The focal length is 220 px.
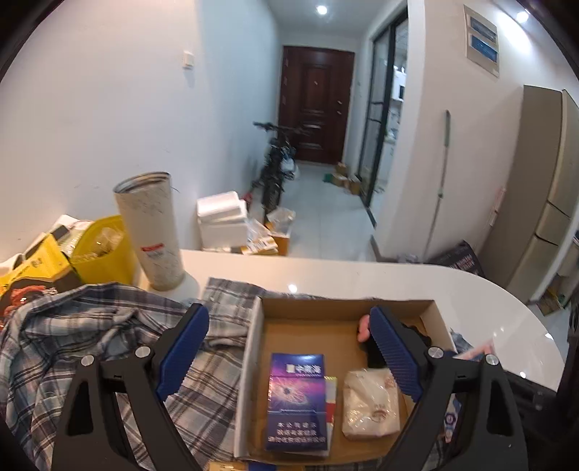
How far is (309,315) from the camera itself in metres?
0.27

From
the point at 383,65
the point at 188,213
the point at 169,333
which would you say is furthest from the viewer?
the point at 383,65

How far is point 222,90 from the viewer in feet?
4.03

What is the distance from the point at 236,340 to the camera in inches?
9.52

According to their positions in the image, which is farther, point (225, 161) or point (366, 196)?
point (366, 196)

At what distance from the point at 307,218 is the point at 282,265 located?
5.831 feet

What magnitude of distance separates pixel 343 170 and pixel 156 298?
10.587 feet

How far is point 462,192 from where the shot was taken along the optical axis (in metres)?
1.16

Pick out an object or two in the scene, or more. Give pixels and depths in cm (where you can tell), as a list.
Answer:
- white glossy table [362, 275]: 37.3 cm
- tall white cylindrical tumbler [152, 232]: 24.6 cm
- purple cigarette pack [299, 402]: 15.4 cm
- shallow brown cardboard box [253, 337]: 21.5 cm
- yellow plastic bag [101, 246]: 27.0 cm
- blue-grey plaid shirt [91, 344]

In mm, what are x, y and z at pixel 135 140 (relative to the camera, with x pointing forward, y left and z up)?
(620, 578, 393)

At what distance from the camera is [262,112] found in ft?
7.81

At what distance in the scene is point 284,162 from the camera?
2.58 m

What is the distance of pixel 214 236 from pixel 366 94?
2.69m

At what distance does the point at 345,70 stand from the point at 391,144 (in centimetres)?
185.1

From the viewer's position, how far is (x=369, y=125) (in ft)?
7.69

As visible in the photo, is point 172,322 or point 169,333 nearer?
point 169,333

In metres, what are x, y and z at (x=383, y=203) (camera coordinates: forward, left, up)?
(1.593, -0.724, 0.315)

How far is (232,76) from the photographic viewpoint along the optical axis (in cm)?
130.9
